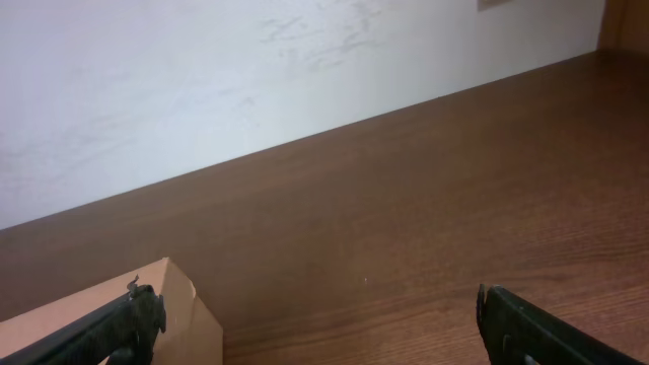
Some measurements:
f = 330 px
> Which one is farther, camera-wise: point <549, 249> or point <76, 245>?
point <76, 245>
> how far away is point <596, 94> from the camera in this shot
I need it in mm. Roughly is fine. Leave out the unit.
471
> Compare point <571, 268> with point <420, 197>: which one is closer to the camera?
point <571, 268>
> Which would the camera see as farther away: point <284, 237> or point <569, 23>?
point <569, 23>
